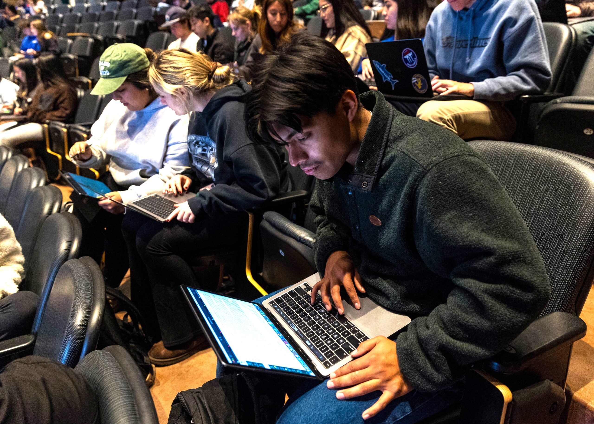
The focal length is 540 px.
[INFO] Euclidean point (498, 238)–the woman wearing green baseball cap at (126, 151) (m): 1.57
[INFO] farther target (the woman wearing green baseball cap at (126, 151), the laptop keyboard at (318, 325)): woman wearing green baseball cap
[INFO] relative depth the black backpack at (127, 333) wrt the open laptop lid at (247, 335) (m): 0.78
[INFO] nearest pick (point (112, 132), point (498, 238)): point (498, 238)
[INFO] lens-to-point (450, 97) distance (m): 1.69
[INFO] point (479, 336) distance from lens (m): 0.93
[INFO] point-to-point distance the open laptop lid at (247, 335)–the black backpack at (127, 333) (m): 0.93
